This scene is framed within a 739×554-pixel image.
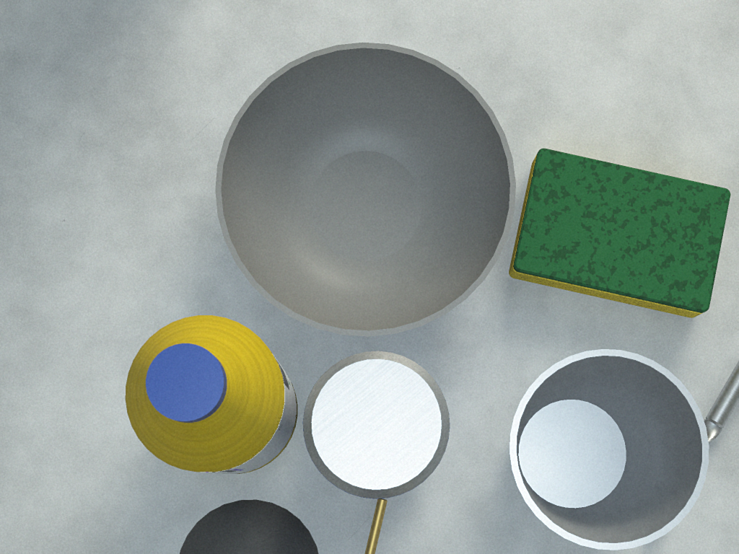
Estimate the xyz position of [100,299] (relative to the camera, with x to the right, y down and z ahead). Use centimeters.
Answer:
(-14.6, 1.2, 72.8)

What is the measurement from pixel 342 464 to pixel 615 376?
148 mm

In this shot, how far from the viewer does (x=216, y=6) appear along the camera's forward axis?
75.4 cm

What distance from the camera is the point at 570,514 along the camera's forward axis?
0.681 metres

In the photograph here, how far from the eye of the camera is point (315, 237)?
0.729m

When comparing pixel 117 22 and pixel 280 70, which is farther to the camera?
pixel 117 22

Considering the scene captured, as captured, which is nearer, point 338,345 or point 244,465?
point 244,465

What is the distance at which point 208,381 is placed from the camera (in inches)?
20.26

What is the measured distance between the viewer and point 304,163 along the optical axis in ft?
2.410

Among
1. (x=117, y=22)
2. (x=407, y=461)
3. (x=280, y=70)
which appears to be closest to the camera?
(x=407, y=461)

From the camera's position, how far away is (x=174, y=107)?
0.744m

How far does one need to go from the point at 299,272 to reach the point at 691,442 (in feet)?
0.737

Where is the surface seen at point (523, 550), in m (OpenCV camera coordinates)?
(0.082, 0.145, 0.709)

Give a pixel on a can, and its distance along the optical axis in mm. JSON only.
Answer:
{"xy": [376, 425], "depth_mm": 597}

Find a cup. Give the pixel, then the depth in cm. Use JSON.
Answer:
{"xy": [609, 449], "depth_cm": 71.3}

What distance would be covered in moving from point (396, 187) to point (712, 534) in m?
0.251

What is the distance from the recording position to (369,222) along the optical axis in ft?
2.399

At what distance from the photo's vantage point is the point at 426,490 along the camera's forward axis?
71.4 cm

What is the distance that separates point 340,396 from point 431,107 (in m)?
0.195
